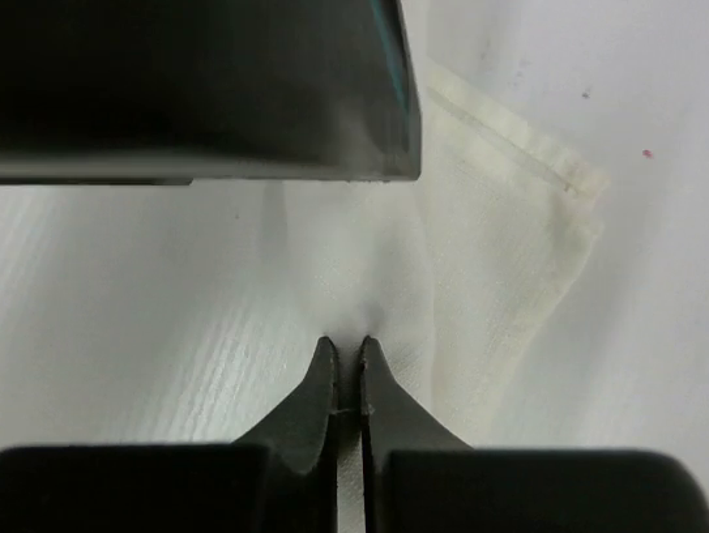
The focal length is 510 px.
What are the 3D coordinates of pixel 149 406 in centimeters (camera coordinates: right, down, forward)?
(-6.8, 4.7, 16.8)

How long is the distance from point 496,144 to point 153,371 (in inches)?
5.37

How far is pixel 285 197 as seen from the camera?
0.553 feet

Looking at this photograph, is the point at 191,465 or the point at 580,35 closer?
the point at 191,465

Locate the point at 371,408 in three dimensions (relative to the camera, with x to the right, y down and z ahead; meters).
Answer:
(0.003, 0.026, 0.094)

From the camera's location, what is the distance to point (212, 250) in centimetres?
16.9

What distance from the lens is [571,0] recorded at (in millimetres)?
169

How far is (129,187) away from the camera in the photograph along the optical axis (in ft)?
0.553

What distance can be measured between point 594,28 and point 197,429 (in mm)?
187

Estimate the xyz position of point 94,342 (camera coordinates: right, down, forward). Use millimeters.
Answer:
(-86, 25, 168)

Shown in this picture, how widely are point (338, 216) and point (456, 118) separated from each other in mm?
50

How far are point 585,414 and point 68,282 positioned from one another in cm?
17.8

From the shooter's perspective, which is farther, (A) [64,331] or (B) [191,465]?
(A) [64,331]

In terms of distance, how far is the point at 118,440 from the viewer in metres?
0.168

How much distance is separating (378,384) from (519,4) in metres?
0.137

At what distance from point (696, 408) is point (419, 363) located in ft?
0.314

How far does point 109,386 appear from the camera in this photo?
6.63 inches

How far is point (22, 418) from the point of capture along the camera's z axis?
0.168 m

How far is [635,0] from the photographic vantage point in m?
0.169

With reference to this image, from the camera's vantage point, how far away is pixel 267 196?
0.169m
